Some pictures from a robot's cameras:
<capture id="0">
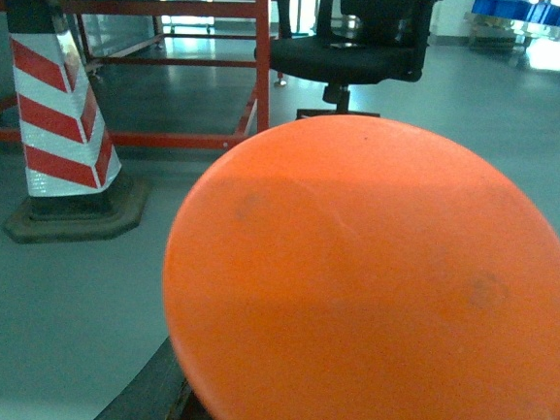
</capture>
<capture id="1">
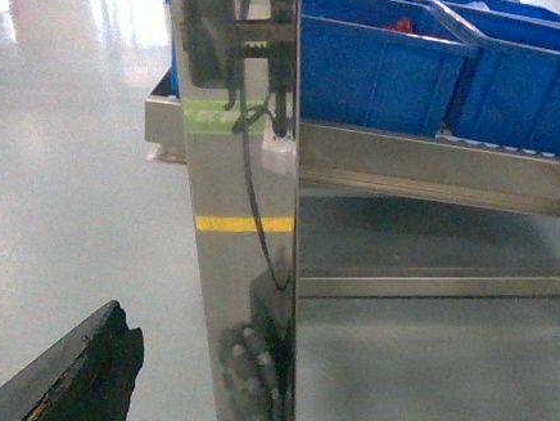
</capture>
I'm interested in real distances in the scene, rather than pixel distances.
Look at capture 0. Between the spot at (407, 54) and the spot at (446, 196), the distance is 53.9 in.
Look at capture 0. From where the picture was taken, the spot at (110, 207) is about 44.5 in away.
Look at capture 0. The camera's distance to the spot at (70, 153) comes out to 41.2 in.
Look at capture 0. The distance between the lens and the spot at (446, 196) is 2.8 in.
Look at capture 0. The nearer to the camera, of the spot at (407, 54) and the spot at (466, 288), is the spot at (466, 288).
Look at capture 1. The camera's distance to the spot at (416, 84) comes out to 32.4 in.
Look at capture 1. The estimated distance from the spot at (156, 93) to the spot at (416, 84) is 16.4 in.
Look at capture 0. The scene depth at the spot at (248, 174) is 3.0 in.
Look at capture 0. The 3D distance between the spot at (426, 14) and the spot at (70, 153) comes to 44.7 in.
